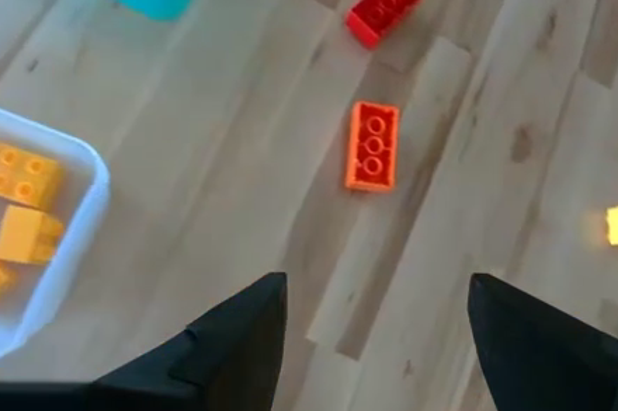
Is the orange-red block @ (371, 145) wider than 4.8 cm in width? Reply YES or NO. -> NO
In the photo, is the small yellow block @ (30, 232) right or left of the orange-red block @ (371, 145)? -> left
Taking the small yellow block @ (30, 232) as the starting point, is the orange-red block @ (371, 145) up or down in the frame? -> up
